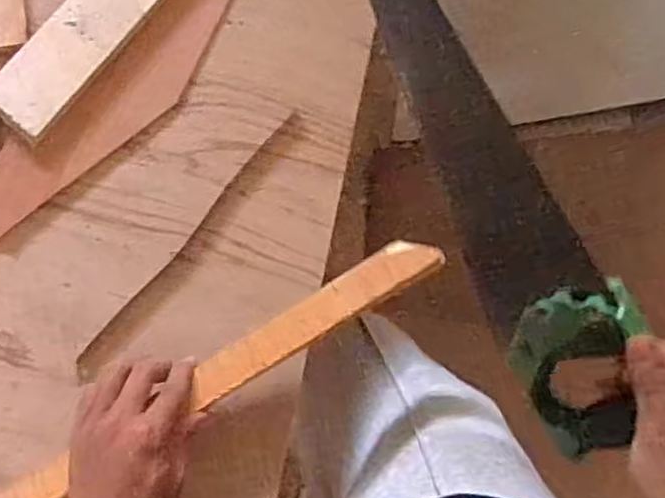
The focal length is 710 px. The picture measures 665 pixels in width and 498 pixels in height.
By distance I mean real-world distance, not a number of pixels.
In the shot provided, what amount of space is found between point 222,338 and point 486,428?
8.92 inches

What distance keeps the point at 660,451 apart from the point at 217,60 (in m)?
0.46

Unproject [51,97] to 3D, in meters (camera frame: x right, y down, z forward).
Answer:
(-0.259, -0.138, 0.613)

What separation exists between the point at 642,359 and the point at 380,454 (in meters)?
0.24

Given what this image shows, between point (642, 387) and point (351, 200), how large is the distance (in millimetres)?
264

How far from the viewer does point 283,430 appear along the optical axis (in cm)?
64.4

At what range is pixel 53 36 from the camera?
2.023 ft

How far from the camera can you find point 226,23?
67.6cm

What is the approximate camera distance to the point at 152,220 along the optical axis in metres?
0.64

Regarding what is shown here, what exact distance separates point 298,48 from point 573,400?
380mm

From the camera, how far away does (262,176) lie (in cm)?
66.3

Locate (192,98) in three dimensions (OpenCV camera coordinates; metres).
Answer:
(-0.134, -0.144, 0.663)

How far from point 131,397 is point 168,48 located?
0.32 m

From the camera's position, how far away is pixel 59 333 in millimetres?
617

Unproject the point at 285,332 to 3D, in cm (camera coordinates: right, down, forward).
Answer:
(-4.3, 6.7, 61.3)

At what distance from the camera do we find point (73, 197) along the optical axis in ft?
2.07

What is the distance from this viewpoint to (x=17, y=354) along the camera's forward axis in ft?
1.98

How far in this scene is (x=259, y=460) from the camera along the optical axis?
2.113 ft
